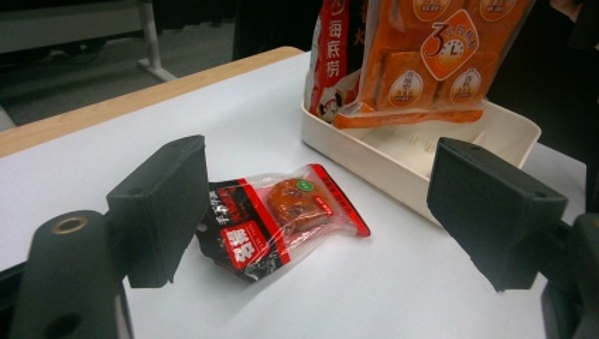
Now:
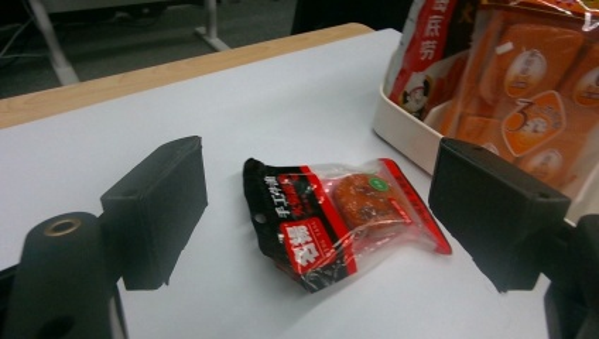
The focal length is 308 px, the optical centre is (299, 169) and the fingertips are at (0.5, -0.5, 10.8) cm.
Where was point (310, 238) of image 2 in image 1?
[247, 238]
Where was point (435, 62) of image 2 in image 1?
[342, 78]
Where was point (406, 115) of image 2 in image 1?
[325, 125]
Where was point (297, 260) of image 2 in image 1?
[236, 258]
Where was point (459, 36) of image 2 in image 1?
[357, 56]
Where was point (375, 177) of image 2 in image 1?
[302, 180]
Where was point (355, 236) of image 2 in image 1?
[285, 231]
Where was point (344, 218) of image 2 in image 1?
[276, 217]
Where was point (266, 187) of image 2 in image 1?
[208, 200]
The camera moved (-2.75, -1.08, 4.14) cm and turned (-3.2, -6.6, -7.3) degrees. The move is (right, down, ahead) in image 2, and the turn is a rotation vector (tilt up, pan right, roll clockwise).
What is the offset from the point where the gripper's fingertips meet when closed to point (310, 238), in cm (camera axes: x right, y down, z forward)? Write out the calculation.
Match in image 1: (247, 238)
Lens distortion: small
Corrected for the turn = (247, 238) rotated by (3.2, 6.6, 7.3) degrees = (276, 215)
Shift in x = 276 - 310 = -34 px
Pixels from centre = 276 - 299 = -23 px
Depth = (focal length * move right - pixels from centre * move ahead) / shift = (308 * (-2.75) - (-23) * 4.14) / (-34) = (-847 - (-95.22)) / (-34) = -751.78 / (-34) = 22.1 cm
Right of the camera = (x - centre x) * depth / focal length = (310 - 299) * 22.1 / 308 = 0.8 cm
Down from the camera = (y - centre y) * depth / focal length = (238 - 169) * 22.1 / 308 = 5.0 cm
Offset = (right, down, depth) - fingertips = (0.8, 5.0, 22.1) - (0.5, -0.5, 10.8) = (0.3, 5.5, 11.3) cm
Between the fingers? no
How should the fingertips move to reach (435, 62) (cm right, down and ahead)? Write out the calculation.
Match in image 1: (342, 78)
Lens distortion: small
Corrected for the turn = (342, 78) rotated by (3.2, 6.6, 7.3) degrees = (393, 65)
Shift in x = 393 - 435 = -42 px
Pixels from centre = 393 - 299 = 94 px
Depth = (focal length * move right - pixels from centre * move ahead) / shift = (308 * (-2.75) - 94 * 4.14) / (-42) = (-847 - 389.16) / (-42) = -1236.16 / (-42) = 29.4 cm
Right of the camera ≈ 13.2 cm
Down from the camera ≈ -10.4 cm
Offset = (right, down, depth) - fingertips = (13.2, -10.4, 29.4) - (0.5, -0.5, 10.8) = (12.7, -9.9, 18.6) cm
Between the fingers? no
